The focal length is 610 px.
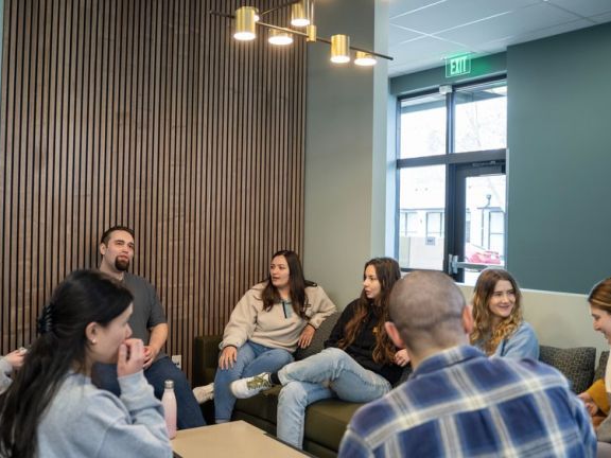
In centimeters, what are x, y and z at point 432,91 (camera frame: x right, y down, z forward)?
(169, -183, 825)

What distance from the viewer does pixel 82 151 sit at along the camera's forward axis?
4430 millimetres

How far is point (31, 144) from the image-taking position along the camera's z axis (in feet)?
13.8

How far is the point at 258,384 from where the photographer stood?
3.86 m

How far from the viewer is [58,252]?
4.32 m

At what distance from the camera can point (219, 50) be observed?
5.09 meters

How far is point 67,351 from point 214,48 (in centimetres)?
381

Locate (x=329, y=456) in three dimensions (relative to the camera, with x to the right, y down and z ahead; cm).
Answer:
(14, 137, 370)

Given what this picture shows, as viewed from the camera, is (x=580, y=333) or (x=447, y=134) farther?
(x=447, y=134)

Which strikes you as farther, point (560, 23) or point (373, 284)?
point (560, 23)

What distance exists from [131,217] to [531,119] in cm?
458

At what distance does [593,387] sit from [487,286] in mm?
735

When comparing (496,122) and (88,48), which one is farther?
(496,122)

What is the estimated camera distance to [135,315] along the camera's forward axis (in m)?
4.29

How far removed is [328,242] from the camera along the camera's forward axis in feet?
17.7

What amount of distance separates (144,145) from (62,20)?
1.05m

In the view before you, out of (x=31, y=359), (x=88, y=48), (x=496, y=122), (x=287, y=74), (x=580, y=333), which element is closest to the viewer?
(x=31, y=359)

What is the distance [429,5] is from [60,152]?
11.5 ft

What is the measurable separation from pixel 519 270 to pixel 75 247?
4827 millimetres

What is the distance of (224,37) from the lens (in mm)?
5127

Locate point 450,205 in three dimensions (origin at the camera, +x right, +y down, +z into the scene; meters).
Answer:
(1.85, -0.31, 7.93)

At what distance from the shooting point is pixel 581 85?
6.42 m

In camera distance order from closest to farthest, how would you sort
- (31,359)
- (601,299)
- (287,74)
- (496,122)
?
1. (31,359)
2. (601,299)
3. (287,74)
4. (496,122)
